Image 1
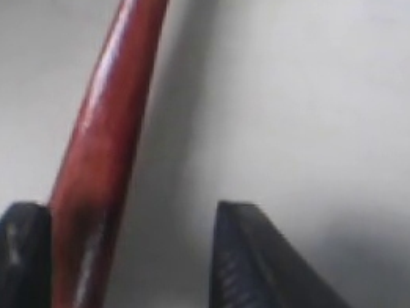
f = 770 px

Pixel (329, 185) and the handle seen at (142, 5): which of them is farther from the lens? pixel (329, 185)
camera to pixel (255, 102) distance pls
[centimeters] 14.1
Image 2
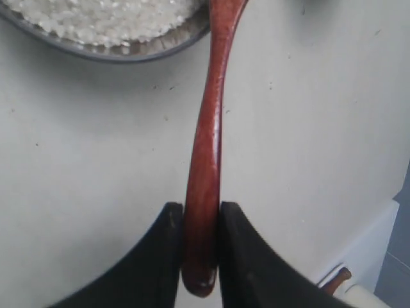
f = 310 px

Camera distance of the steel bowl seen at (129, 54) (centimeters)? 14.6
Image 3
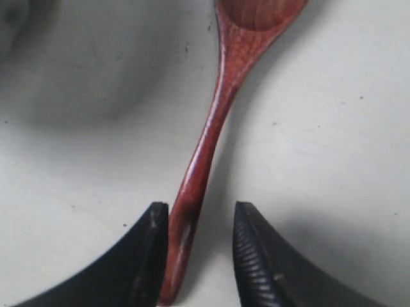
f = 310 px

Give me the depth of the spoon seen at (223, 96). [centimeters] 12.8
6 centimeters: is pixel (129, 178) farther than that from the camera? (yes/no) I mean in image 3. yes
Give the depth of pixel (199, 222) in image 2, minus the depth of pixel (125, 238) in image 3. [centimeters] 2.0
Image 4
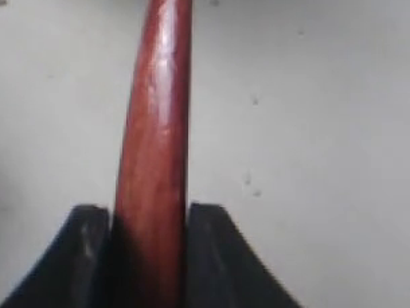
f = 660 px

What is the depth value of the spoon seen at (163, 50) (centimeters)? 11.1
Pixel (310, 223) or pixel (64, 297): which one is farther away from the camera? pixel (310, 223)
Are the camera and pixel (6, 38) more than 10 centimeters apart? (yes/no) yes
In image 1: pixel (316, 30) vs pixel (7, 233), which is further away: pixel (316, 30)
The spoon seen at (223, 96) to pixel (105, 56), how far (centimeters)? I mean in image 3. 5.9
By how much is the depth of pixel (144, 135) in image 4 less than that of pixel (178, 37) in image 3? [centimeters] 3.2
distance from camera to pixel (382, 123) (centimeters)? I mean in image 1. 14.2
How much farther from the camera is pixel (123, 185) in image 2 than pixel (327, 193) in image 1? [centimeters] 10.7
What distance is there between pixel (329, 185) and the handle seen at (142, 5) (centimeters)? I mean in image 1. 4.9
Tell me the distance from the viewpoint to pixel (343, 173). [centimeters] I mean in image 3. 14.1
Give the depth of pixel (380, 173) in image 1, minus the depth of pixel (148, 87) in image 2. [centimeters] -8.3
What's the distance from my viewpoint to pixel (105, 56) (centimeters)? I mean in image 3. 14.6
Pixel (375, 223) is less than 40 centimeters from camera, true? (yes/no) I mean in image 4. yes
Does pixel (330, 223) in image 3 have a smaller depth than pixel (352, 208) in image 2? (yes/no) yes
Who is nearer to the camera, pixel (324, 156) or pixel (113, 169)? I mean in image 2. pixel (113, 169)
